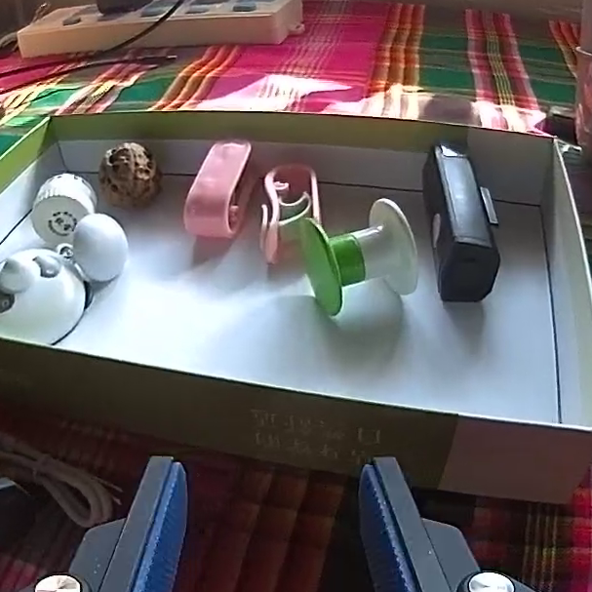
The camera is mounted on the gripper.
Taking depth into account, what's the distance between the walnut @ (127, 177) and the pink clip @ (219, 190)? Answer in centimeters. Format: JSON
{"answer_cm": 4.6}
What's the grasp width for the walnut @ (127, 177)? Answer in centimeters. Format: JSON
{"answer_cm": 2.7}
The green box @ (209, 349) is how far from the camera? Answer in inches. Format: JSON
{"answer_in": 7.9}
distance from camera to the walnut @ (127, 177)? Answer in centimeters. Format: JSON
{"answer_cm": 24.7}
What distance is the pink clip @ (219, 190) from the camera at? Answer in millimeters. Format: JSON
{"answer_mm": 229}
